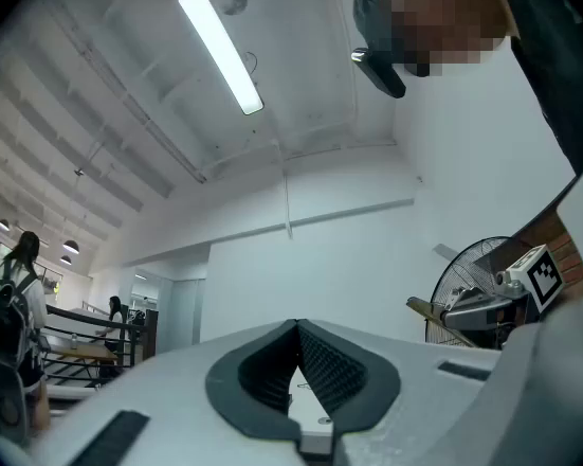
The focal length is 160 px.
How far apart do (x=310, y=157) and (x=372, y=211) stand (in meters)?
1.117

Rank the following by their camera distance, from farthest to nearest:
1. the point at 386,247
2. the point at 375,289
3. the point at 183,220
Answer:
the point at 183,220 > the point at 386,247 > the point at 375,289

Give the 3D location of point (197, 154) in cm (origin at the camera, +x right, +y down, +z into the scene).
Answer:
(-147.0, -125.2, 217.6)

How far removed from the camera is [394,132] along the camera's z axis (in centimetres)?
169.9

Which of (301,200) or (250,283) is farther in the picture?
(301,200)

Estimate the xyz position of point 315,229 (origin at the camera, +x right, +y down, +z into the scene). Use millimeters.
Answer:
(238, -37, 1549)

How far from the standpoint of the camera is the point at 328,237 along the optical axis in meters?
1.468

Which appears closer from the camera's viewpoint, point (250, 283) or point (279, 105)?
point (250, 283)

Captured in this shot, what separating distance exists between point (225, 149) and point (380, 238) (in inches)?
96.77

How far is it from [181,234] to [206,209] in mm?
556

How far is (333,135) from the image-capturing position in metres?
2.006

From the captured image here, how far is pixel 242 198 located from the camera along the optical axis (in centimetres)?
203.7

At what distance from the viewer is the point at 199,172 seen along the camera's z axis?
230.3 centimetres

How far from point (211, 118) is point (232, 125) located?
1.029 feet

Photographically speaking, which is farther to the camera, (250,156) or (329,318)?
(250,156)

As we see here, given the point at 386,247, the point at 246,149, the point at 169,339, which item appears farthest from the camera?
the point at 169,339

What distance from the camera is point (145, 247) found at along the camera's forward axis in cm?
242.1

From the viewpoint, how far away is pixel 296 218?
1.611 m

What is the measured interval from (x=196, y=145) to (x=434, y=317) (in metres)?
2.956

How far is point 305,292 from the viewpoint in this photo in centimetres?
128.7

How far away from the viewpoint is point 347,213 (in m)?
1.511

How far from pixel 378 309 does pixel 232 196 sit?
214.8 cm

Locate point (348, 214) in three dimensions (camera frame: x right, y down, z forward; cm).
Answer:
(55.9, -18.5, 151.2)
